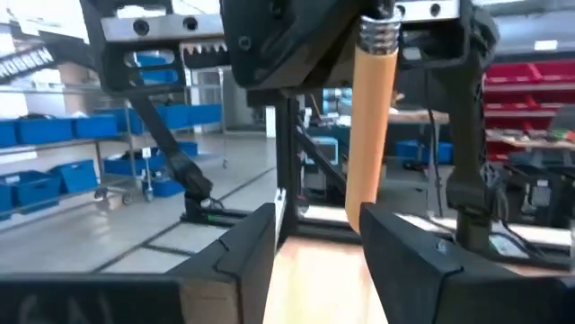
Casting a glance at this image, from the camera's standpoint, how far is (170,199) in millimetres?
3264

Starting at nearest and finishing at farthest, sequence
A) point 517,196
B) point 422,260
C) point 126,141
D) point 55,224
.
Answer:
point 422,260
point 517,196
point 55,224
point 126,141

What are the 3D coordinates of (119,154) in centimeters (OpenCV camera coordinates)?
(-209.5, -10.5, 355.6)

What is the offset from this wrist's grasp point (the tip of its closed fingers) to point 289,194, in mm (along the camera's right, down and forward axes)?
(-11, 50, 513)

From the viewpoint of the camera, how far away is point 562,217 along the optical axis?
88.62 inches

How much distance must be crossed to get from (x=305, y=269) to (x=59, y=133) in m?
3.141

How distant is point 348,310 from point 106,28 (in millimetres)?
429

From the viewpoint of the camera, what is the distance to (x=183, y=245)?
224.9cm

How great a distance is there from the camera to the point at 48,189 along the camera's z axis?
8.806 ft

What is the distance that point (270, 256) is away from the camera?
9.2 cm

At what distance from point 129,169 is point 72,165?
57.3cm

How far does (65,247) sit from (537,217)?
372.9 centimetres

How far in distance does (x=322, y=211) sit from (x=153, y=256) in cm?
176.7

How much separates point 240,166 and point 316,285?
3.799 meters

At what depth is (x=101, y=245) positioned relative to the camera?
2.211 metres

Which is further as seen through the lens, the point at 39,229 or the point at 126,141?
the point at 126,141

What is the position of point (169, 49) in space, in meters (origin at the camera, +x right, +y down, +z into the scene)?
(-0.058, -0.054, 0.138)

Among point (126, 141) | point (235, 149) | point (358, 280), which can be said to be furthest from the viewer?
point (235, 149)

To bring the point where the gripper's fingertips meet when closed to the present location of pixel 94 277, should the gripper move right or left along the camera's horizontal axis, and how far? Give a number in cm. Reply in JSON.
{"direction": "left", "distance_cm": 3.4}

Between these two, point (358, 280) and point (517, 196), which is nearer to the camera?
point (358, 280)

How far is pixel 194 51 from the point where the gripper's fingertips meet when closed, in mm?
96

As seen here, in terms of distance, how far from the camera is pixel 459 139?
1.532 ft

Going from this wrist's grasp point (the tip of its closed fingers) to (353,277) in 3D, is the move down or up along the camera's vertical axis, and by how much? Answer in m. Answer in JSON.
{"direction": "down", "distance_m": 0.176}

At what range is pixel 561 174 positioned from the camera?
2290 mm

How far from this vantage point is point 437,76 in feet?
1.419

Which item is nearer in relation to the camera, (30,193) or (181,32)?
(181,32)

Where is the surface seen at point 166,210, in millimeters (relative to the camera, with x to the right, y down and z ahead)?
(-1255, 481, 2949)
